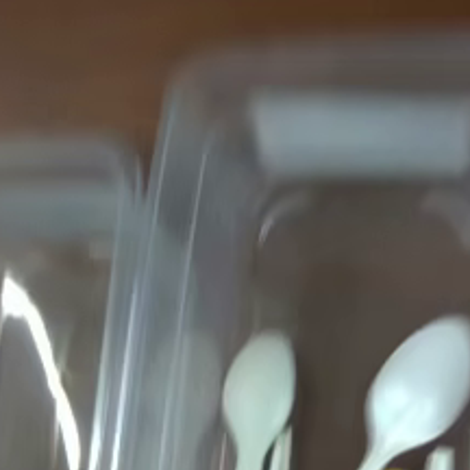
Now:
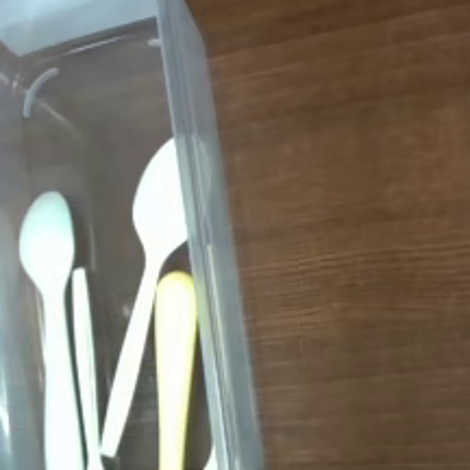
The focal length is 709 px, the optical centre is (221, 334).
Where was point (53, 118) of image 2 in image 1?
[291, 248]
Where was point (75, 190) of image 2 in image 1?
[297, 336]
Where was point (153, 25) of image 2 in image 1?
[439, 175]
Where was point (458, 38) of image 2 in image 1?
out of view
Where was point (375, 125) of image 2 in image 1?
out of view
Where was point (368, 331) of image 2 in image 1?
out of view
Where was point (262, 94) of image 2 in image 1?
out of view
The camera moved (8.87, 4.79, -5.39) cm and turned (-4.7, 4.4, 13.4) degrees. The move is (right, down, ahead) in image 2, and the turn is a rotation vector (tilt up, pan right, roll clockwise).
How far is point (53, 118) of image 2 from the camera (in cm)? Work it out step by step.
Match in image 1: (291, 248)
Lens distortion: small
Corrected for the turn = (291, 248) rotated by (4.7, -4.4, -13.4) degrees = (209, 181)
Parallax in x = 209 - 53 = 156 px
Pixels from centre = 209 - 221 = -12 px
Depth = (focal length * move right - pixels from centre * move ahead) / parallax = (709 * 8.87 - (-12) * (-5.39)) / 156 = (6288.83 - 64.68) / 156 = 6224.15 / 156 = 39.9 cm
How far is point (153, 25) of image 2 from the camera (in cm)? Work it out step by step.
Match in image 1: (439, 175)
Lens distortion: small
Corrected for the turn = (439, 175) rotated by (4.7, -4.4, -13.4) degrees = (336, 76)
Parallax in x = 336 - 153 = 183 px
Pixels from centre = 336 - 221 = 115 px
Depth = (focal length * move right - pixels from centre * move ahead) / parallax = (709 * 8.87 - 115 * (-5.39)) / 183 = (6288.83 - (-619.85)) / 183 = 6908.68 / 183 = 37.8 cm
